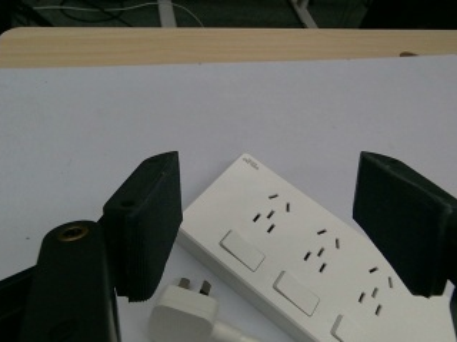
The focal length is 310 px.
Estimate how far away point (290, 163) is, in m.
0.288
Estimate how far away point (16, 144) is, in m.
0.241
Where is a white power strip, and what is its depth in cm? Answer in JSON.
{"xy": [306, 268], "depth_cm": 20.8}
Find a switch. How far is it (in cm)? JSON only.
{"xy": [233, 242], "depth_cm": 20.6}
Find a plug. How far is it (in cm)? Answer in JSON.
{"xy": [183, 322], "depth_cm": 17.1}
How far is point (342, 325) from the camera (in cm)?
18.9
